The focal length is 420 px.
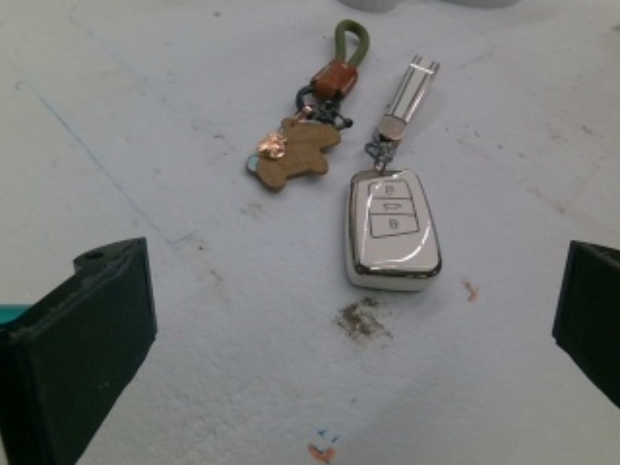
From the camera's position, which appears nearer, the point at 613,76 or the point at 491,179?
the point at 491,179

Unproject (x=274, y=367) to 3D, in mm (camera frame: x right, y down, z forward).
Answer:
(-13, 50, 156)

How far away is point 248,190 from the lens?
0.686 feet

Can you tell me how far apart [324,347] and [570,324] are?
0.092 meters

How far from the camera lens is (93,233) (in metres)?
0.180

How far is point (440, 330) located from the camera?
0.579 ft

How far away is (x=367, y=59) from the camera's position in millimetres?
307

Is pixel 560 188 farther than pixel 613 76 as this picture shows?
No

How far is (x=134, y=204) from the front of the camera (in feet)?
0.634

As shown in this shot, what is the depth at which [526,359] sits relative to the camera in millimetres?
174

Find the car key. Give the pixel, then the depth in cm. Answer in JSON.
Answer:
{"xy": [392, 227], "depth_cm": 18.8}

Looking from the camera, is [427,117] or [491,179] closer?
[491,179]

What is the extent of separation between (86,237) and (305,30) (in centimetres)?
23.1

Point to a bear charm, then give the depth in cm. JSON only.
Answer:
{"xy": [293, 154], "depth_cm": 22.3}

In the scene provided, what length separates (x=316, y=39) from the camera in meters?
0.315

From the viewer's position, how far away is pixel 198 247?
0.184 m

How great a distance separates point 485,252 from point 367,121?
0.354 feet

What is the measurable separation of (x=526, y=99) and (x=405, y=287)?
0.693 ft

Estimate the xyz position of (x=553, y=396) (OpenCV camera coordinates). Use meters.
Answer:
(0.097, 0.065, 0.166)
